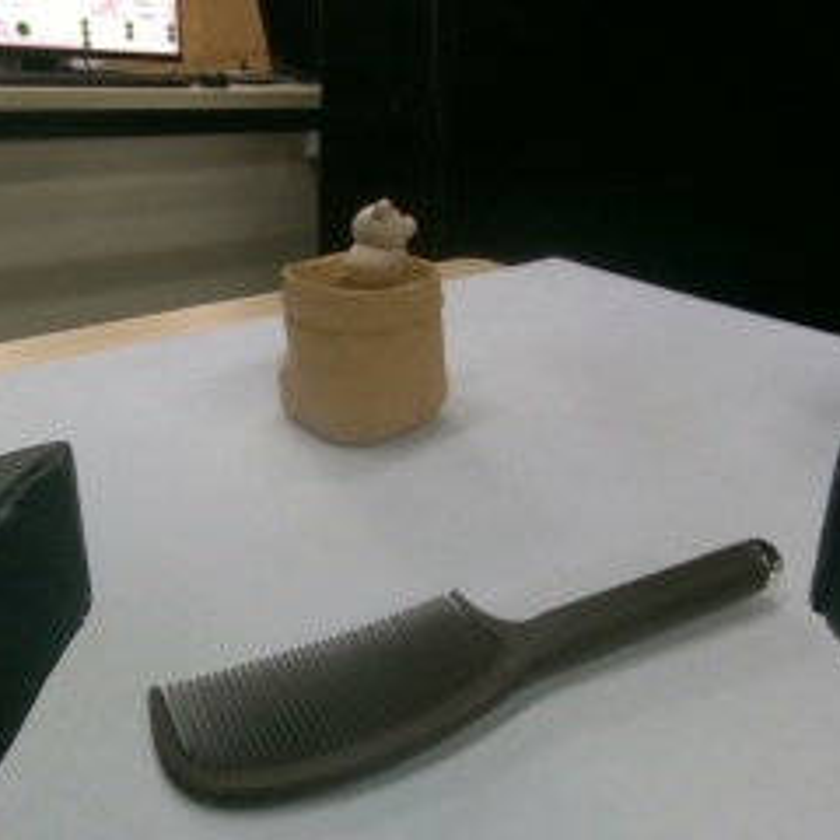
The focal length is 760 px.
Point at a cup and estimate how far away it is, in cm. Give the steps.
Pixel: (362, 348)
Edge pixels: (364, 208), (364, 446)
Apparent size = 446 - 208 = 238 px
True size ≈ 11.6 cm
Depth = focal length × true size / apparent size = 760 × 11.6 / 238 = 37.0 cm
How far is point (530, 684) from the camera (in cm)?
23.1
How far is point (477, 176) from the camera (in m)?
1.468
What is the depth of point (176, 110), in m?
1.301
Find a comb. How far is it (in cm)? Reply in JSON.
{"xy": [435, 673], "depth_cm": 22.5}
